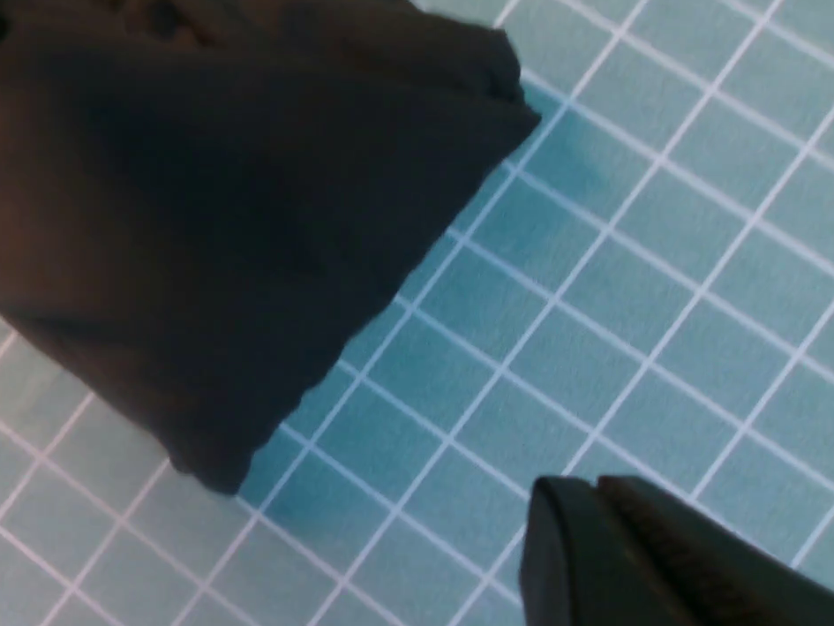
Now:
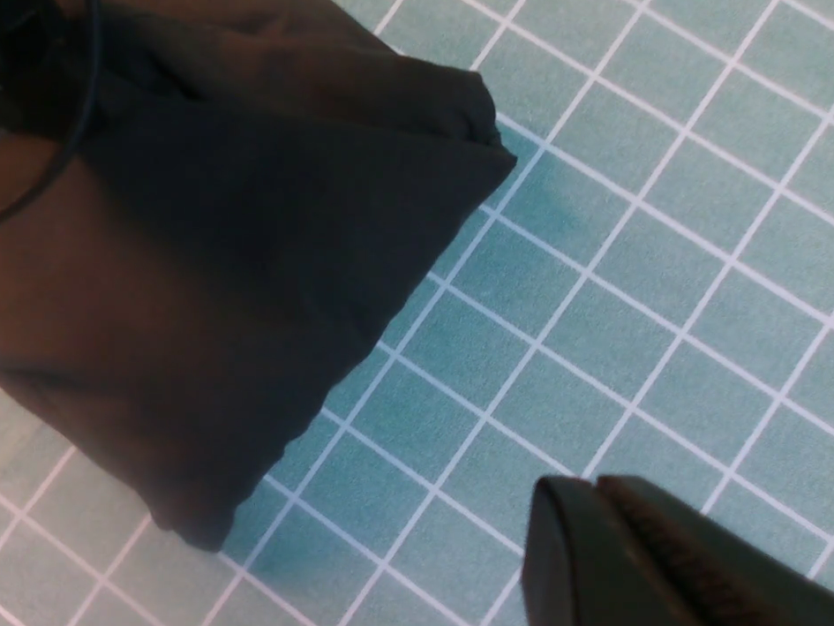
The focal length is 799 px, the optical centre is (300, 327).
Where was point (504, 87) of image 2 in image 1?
[529, 43]
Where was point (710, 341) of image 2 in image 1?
[730, 298]
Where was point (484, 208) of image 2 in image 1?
[505, 165]
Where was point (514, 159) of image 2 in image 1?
[537, 117]
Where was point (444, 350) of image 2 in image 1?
[461, 304]
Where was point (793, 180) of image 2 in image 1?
[821, 140]
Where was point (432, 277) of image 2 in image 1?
[451, 233]
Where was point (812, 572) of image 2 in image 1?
[821, 528]
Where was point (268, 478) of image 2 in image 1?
[284, 427]
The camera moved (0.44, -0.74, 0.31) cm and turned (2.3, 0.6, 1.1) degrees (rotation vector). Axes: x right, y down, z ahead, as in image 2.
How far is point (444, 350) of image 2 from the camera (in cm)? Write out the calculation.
Match in image 1: (461, 304)
Lens distortion: small
Corrected for the turn = (461, 304) rotated by (-2.3, -0.6, -1.1) degrees = (452, 333)
Disparity in y = 333 − 350 = -17 px
Pixels from centre = 333 − 327 = 6 px
Depth = (focal length × move down − pixels from centre × move ahead) / disparity = (799 × (-0.74) − 6 × 0.31) / (-17) = (-591.26 − 1.86) / (-17) = -593.12 / (-17) = 34.9 cm
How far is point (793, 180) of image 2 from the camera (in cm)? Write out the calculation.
Match in image 1: (821, 140)
Lens distortion: small
Corrected for the turn = (821, 140) rotated by (-2.3, -0.6, -1.1) degrees = (801, 165)
Disparity in y = 165 − 180 = -15 px
Pixels from centre = 165 − 327 = -162 px
Depth = (focal length × move down − pixels from centre × move ahead) / disparity = (799 × (-0.74) − (-162) × 0.31) / (-15) = (-591.26 − (-50.22)) / (-15) = -541.04 / (-15) = 36.1 cm
